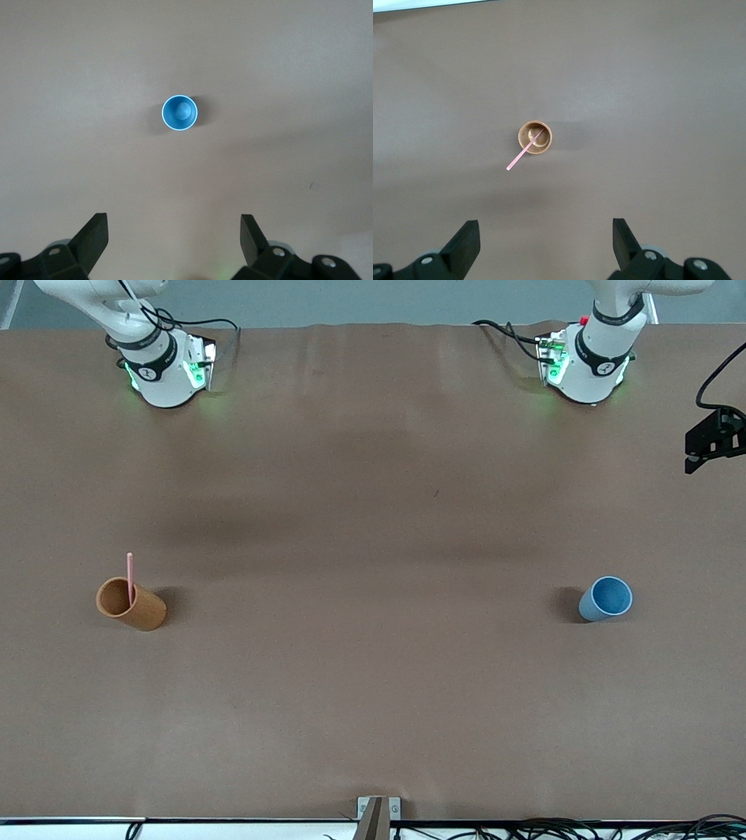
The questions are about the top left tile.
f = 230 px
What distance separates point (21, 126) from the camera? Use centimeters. 60.9 cm.
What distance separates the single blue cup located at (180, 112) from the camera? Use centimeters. 58.0 cm.
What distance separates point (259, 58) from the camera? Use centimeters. 57.0 cm.
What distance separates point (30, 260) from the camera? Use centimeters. 10.4 cm.
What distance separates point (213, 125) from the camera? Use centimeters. 60.4 cm.
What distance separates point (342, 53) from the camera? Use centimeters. 56.6 cm.
